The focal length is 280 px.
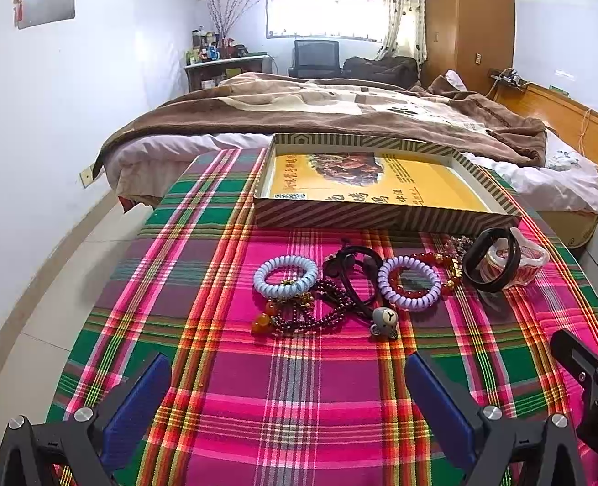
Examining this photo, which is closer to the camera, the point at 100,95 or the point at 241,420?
the point at 241,420

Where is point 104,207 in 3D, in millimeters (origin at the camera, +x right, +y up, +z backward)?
(-1086, 228, -1297)

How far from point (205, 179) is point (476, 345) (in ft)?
1.29

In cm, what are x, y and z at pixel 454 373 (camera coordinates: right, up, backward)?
(11.1, -8.8, -16.0)

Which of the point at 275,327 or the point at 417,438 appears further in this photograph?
the point at 275,327

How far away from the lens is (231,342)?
184 mm

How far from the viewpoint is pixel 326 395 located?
0.15 m

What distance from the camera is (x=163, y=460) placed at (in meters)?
0.11

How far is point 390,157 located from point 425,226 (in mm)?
219

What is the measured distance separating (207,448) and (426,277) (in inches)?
8.11

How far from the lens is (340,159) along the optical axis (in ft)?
1.43

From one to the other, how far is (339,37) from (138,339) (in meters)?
2.97

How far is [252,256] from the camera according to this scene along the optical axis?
0.26 metres

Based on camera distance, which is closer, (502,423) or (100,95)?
(502,423)

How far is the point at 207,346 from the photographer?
0.18 meters

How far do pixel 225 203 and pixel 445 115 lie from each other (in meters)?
1.32

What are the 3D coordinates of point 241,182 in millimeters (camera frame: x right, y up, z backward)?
(-79, 86, -382)

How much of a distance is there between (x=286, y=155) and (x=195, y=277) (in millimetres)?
292

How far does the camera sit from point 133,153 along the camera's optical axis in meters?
0.64

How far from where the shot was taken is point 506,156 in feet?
2.47

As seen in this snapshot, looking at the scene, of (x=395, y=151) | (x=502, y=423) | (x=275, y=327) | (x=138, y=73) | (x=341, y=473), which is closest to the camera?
(x=502, y=423)

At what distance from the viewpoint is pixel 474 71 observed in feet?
5.07

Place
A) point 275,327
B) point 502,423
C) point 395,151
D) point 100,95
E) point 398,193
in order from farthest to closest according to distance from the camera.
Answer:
point 100,95 → point 395,151 → point 398,193 → point 275,327 → point 502,423
